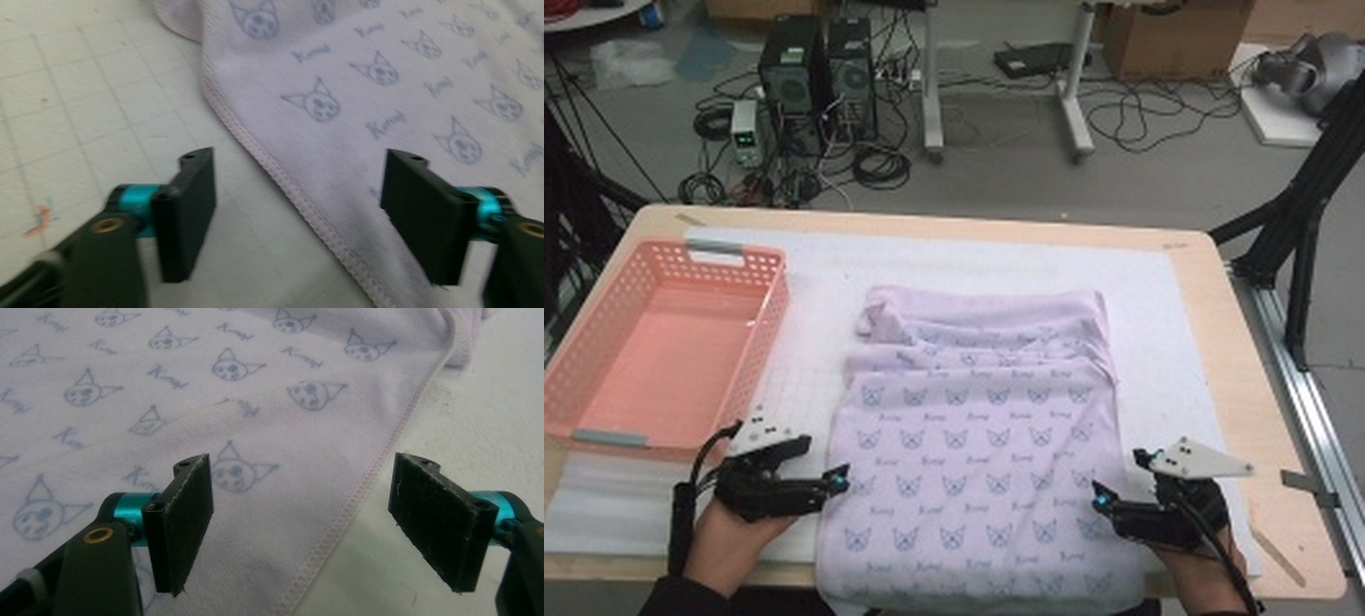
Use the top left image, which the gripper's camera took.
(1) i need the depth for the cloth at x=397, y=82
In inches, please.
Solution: approx. 6.7 inches
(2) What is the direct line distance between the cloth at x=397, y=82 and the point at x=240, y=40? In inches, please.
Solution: approx. 3.8 inches
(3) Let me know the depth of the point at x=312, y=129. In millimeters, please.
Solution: approx. 137 millimeters
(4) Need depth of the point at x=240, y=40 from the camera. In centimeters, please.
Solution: approx. 15.0 centimeters
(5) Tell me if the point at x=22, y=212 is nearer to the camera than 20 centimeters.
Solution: yes
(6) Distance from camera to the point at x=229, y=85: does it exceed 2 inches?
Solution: yes
